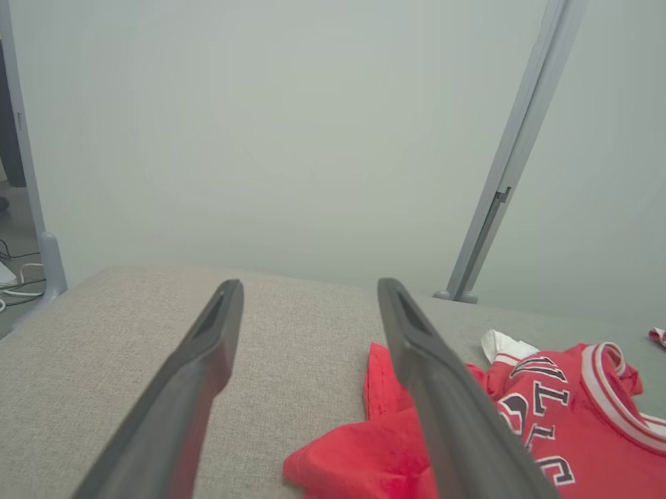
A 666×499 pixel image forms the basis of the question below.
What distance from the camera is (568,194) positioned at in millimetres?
739

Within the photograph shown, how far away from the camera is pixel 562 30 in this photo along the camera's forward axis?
623 mm

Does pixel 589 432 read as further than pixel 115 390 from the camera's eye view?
Yes

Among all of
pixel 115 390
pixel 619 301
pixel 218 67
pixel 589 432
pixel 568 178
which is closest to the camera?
pixel 115 390

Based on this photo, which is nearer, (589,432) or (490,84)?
(589,432)

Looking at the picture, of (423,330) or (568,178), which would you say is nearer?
(423,330)

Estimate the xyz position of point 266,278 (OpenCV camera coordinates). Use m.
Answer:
(-0.097, 0.043, 0.489)

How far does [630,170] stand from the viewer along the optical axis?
0.715m

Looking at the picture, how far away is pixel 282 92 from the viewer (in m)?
0.658

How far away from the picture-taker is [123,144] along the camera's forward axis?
692 millimetres

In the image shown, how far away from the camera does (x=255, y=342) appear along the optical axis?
1.135 feet

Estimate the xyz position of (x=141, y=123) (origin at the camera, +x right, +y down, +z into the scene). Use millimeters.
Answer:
(-387, -255, 676)

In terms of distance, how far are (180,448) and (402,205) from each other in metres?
0.720

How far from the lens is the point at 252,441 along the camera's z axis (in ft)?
0.803

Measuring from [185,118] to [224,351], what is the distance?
0.711 m

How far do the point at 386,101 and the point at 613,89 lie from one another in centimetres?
43.3

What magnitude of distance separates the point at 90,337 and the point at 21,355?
59mm

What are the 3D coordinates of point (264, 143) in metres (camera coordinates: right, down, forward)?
(-0.139, -0.214, 0.695)

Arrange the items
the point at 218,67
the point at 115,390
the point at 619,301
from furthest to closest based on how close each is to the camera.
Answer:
the point at 619,301 → the point at 218,67 → the point at 115,390

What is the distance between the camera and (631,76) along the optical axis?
0.646 m

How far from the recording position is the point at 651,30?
2.018ft

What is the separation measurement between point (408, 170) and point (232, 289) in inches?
26.32

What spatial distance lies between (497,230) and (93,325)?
30.22 inches
